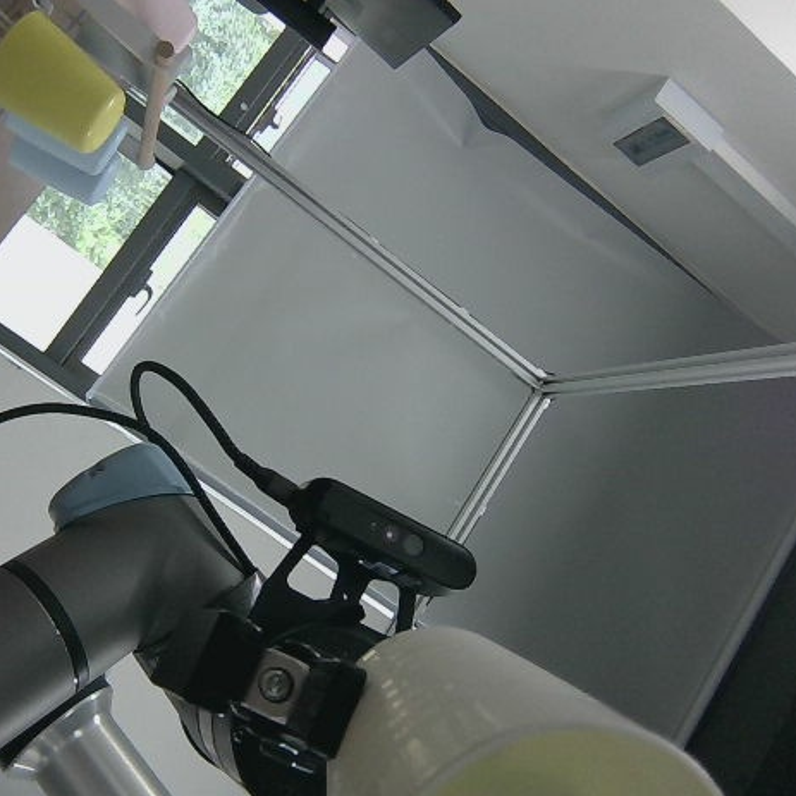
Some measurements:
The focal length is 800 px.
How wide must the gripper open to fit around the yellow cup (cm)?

6.4

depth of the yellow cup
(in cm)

57.3

